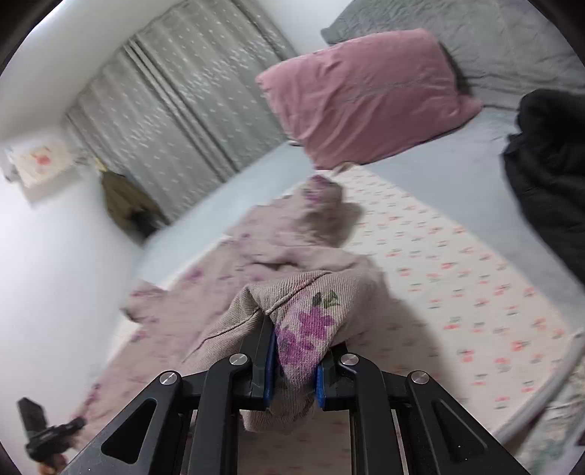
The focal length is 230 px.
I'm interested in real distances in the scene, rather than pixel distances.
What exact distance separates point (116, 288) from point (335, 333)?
229.8cm

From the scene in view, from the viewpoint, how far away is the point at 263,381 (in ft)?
0.219

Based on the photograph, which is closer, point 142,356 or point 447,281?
point 447,281

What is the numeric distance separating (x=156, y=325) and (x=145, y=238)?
2360 mm

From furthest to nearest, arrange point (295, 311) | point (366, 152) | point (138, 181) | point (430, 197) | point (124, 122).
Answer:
point (138, 181)
point (124, 122)
point (366, 152)
point (430, 197)
point (295, 311)

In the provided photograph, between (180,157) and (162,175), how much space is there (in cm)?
28.8

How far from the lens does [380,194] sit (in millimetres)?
454

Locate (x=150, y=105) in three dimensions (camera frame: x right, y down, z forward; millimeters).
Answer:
(-1479, -1407, 1784)

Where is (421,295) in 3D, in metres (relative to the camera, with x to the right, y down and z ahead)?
(0.165, 0.072, 0.255)

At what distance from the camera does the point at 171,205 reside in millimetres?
2415

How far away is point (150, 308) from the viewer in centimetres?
53.8

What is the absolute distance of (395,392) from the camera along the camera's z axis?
0.195 feet

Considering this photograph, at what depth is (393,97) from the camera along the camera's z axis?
475 mm

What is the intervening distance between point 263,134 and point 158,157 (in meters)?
1.175

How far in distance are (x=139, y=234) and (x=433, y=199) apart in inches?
110.42

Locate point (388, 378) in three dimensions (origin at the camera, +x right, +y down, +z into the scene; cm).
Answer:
(3.5, 5.0, 6.7)

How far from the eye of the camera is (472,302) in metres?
0.204

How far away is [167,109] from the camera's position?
6.140 ft

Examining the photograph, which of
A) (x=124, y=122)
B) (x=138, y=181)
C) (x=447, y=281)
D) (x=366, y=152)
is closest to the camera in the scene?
(x=447, y=281)

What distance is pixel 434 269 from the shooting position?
0.268 meters

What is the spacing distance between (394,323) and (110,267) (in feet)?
7.698

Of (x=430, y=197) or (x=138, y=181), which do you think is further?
(x=138, y=181)

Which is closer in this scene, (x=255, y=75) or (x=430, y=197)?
(x=430, y=197)
